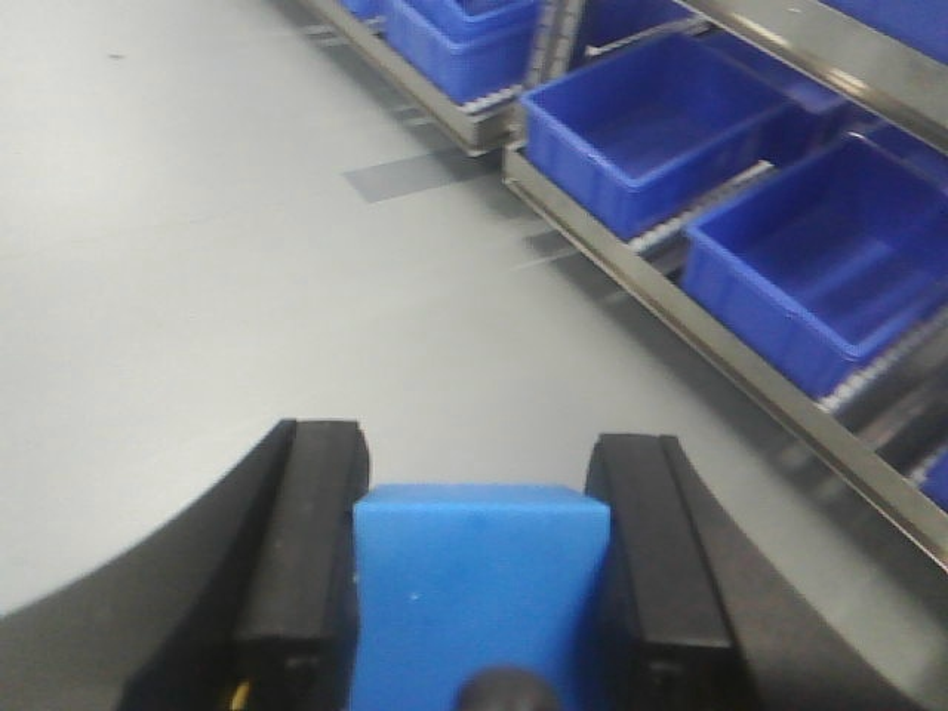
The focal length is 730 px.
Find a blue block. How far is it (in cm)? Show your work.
Location: (480, 593)
Opposite edges: (479, 485), (479, 668)
Size in the image = 668 - 485 = 183 px
Real size ≈ 2.6 cm
Distance from the camera = focal length × real size / size in the image = 730 × 2.6 / 183 = 10.4 cm
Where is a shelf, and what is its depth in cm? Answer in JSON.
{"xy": [698, 319], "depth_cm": 139.1}
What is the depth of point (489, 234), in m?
1.761
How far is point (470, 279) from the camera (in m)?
1.643
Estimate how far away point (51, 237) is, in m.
1.538
